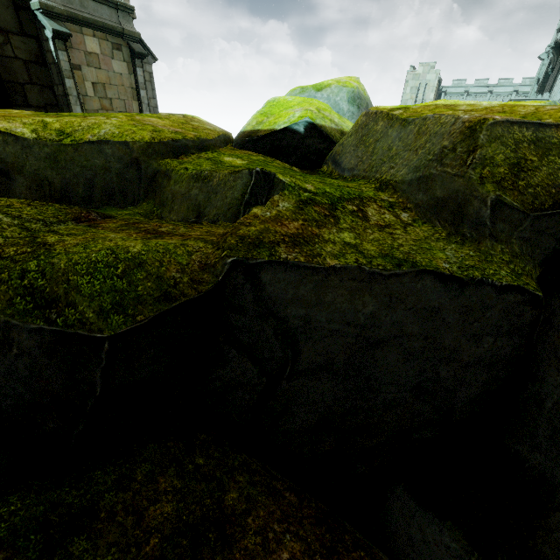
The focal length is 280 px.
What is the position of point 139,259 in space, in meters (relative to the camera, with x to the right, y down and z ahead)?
(-0.62, -0.09, 1.23)

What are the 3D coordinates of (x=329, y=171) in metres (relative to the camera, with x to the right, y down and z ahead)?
(0.53, -1.16, 3.00)

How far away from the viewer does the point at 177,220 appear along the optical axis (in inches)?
89.0

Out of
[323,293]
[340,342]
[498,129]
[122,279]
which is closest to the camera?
[122,279]

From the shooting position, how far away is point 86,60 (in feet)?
42.0

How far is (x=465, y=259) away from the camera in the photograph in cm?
141

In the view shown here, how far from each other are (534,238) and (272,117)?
10.6ft

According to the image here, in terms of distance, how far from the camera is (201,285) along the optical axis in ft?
4.06

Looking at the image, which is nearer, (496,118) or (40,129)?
(496,118)

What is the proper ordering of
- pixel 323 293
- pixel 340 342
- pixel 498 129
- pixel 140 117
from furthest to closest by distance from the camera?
pixel 140 117
pixel 498 129
pixel 340 342
pixel 323 293

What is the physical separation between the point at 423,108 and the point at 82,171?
284 cm

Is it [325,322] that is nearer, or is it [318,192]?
[325,322]

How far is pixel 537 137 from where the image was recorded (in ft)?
5.01

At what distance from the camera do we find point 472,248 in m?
1.47

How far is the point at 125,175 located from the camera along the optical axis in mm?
2424

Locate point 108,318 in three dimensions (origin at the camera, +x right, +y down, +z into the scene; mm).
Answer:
(-659, 150, 1079)

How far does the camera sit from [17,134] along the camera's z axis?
2.22 metres

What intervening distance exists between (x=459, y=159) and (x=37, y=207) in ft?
8.13

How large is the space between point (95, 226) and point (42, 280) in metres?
0.69

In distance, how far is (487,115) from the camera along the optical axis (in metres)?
1.62

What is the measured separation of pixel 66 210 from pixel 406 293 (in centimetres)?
207

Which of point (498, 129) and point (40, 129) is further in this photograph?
point (40, 129)

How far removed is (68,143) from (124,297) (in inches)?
79.4
